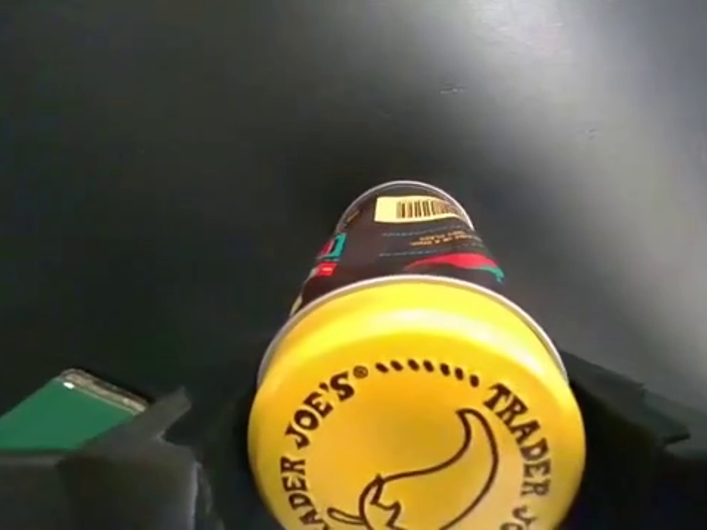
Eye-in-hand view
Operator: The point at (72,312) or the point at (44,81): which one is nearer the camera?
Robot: The point at (44,81).
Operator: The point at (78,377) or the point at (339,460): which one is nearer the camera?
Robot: The point at (339,460).
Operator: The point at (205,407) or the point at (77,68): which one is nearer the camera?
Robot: The point at (205,407).
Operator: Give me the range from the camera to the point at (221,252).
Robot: Approximately 18.0 cm.
